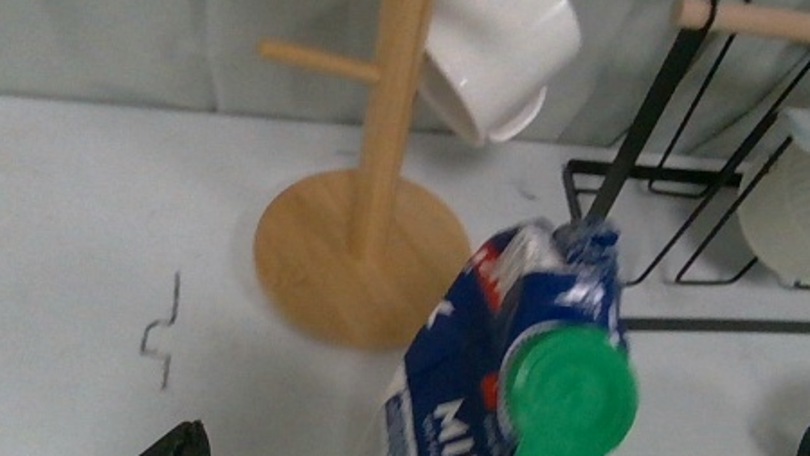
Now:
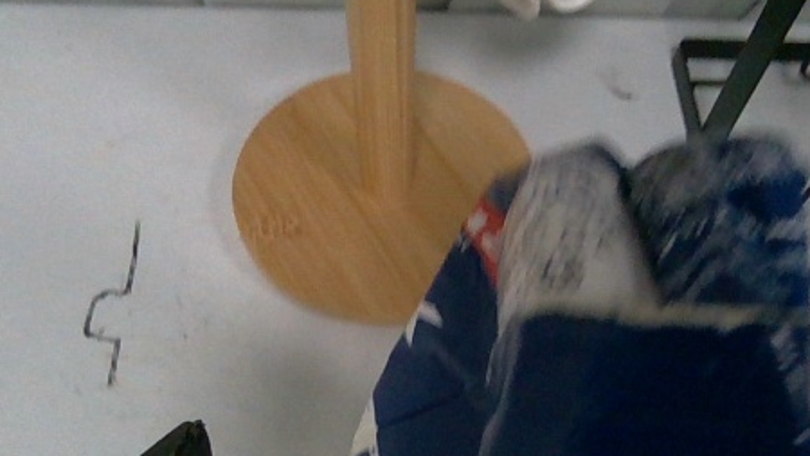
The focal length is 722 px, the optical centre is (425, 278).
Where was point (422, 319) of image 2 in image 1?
[439, 312]
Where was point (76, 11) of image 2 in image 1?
[118, 111]
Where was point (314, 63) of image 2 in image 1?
[305, 161]
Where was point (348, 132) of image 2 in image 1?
[336, 213]
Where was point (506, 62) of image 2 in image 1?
[446, 168]
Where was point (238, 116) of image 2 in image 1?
[249, 197]
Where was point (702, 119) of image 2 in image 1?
[583, 215]
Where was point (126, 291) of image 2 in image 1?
[172, 321]
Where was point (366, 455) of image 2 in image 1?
[398, 395]
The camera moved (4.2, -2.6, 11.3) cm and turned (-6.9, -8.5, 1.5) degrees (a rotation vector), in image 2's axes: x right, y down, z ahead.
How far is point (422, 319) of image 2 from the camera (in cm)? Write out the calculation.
In image 1: (439, 312)
Lens distortion: small
Corrected for the turn = (439, 312) rotated by (6.9, 8.5, -1.5) degrees = (547, 223)
Shift in x = 547 - 422 = 125 px
Pixels from centre = 547 - 425 = 122 px
Depth = (focal length * move right - pixels from centre * move ahead) / shift = (722 * 4.2 - 122 * 11.3) / 125 = (3032.4 - 1378.6) / 125 = 1653.8 / 125 = 13.2 cm
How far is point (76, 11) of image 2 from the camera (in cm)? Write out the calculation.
In image 1: (118, 111)
Lens distortion: small
Corrected for the turn = (118, 111) rotated by (6.9, 8.5, -1.5) degrees = (225, 34)
Shift in x = 225 - 76 = 149 px
Pixels from centre = 225 - 425 = -200 px
Depth = (focal length * move right - pixels from centre * move ahead) / shift = (722 * 4.2 - (-200) * 11.3) / 149 = (3032.4 - (-2260)) / 149 = 5292.4 / 149 = 35.5 cm
